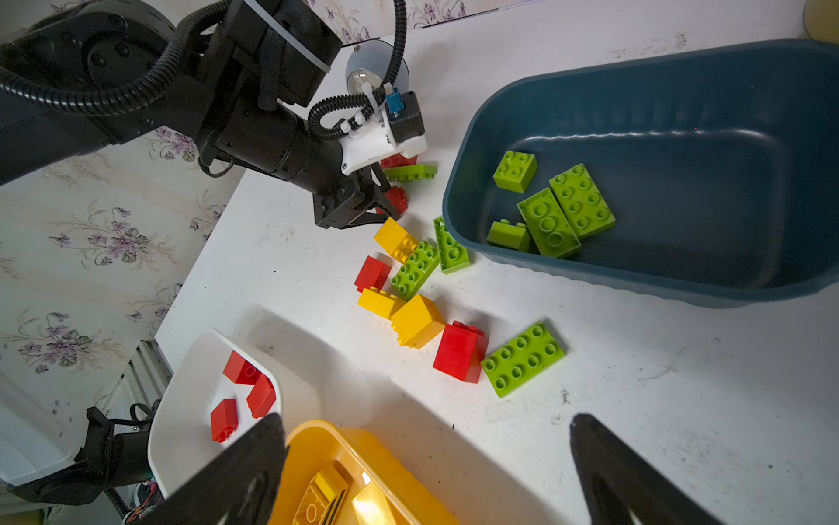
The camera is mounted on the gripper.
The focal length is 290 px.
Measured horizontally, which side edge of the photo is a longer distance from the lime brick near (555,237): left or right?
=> left
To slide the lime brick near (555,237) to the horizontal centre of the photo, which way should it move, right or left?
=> left
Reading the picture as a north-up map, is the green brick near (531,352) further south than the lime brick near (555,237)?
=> yes
